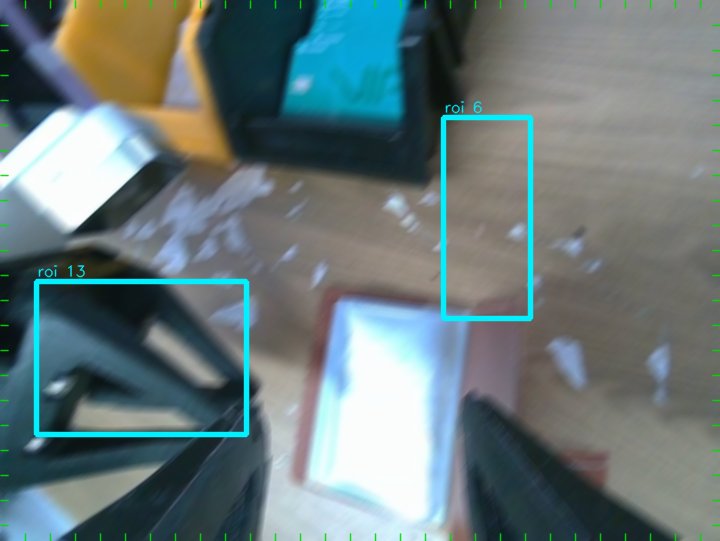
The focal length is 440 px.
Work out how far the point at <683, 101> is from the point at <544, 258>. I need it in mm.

92 mm

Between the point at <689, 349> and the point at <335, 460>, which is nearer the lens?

the point at <689, 349>

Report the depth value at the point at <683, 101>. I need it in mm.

195 mm

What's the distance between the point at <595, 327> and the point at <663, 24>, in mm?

147 mm

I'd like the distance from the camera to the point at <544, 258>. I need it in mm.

206 mm

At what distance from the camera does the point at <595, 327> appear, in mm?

192 mm

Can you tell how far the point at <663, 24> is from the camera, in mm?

205 mm

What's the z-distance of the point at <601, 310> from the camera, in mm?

192 mm

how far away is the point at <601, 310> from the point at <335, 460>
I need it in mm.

146 mm

